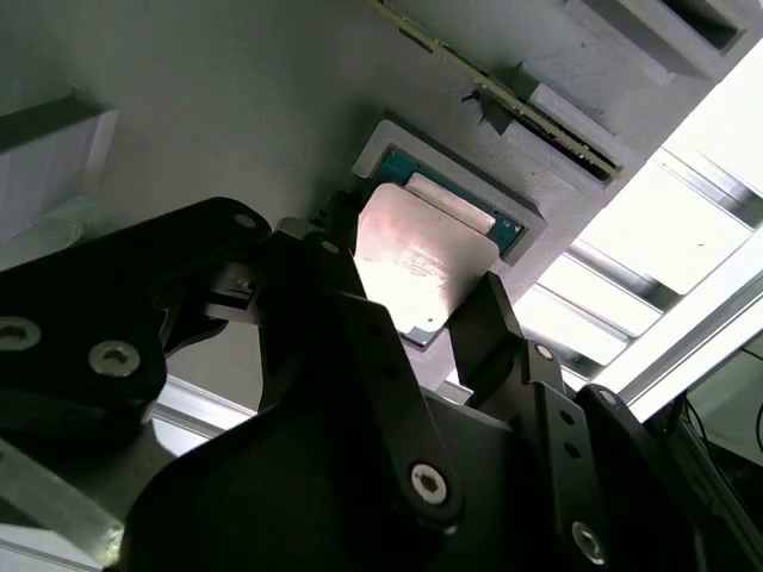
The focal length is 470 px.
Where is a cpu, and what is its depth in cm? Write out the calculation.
Pixel: (420, 253)
Edges: (358, 215), (462, 300)
Span in pixels = √((462 − 358)² + (300 − 215)²) = 134 px
Real span ≈ 4.4 cm
Depth = focal length × real span ÷ span in pixels = 470 × 4.4 ÷ 134 = 15.4 cm
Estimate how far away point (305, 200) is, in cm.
15.2
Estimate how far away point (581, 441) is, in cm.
9.0
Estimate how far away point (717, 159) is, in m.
0.146
